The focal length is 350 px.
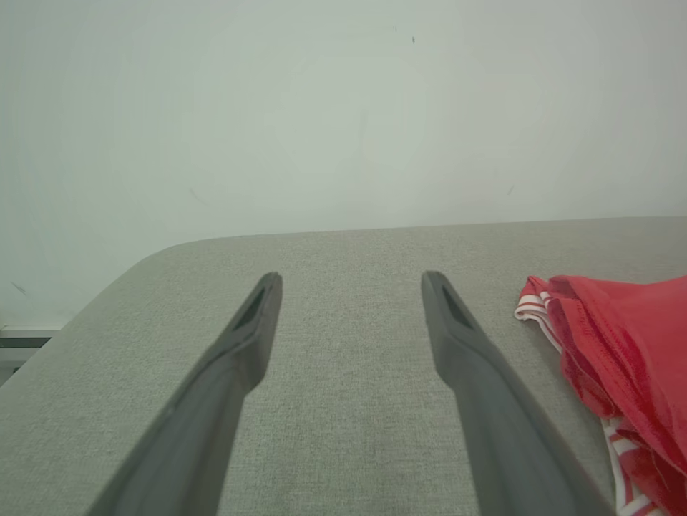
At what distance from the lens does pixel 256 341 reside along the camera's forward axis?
0.084m

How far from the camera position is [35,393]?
0.886 feet

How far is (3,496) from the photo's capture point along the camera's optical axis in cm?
19.4

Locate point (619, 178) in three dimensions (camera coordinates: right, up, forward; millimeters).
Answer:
(513, 149, 632)

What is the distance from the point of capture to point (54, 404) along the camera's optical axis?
0.258 m

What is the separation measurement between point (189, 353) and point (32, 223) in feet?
2.211

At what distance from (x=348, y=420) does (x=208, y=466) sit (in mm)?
178

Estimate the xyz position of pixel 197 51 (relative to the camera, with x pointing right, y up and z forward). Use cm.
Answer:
(-23.5, 33.3, 57.0)

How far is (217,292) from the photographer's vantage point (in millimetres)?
371

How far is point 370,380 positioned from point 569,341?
140mm

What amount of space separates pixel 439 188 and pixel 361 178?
14.8 cm

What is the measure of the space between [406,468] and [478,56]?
0.603 meters

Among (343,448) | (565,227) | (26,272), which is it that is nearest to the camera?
(343,448)

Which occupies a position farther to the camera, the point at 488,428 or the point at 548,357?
the point at 548,357

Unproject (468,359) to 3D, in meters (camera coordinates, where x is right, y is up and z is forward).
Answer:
(0.029, -0.024, 0.080)

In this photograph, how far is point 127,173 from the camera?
2.152 feet

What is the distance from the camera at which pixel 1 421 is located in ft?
0.810

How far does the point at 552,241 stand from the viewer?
1.373 feet

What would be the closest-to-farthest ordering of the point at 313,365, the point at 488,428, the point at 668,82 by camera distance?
1. the point at 488,428
2. the point at 313,365
3. the point at 668,82

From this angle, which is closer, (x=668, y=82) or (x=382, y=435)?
(x=382, y=435)

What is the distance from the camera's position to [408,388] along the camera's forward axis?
0.784 feet

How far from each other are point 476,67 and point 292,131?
323 millimetres

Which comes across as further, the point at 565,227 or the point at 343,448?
the point at 565,227
